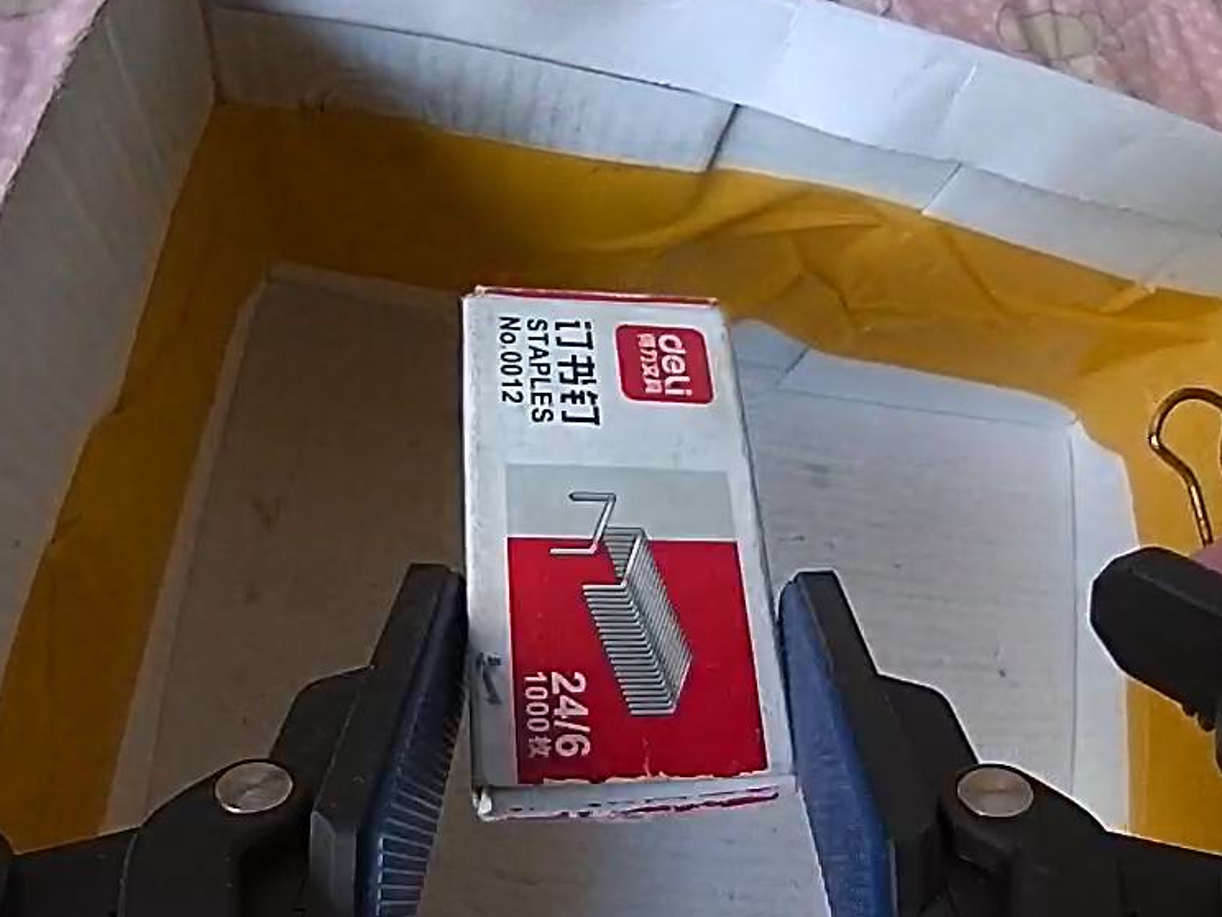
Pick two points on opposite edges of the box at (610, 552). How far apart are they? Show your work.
Real size ≈ 3.6 cm
Edges: (465, 555), (762, 549)
Size in the image = √((762 - 465)² + (555 - 549)²) = 297 px
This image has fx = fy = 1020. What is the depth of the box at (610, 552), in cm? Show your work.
Depth = focal length × real size / size in the image = 1020 × 3.6 / 297 = 12.4 cm
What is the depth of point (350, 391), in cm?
22.4
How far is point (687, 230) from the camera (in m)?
0.192
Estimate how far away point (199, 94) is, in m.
0.157
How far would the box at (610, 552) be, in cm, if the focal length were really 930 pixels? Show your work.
Depth = focal length × real size / size in the image = 930 × 3.6 / 297 = 11.3 cm
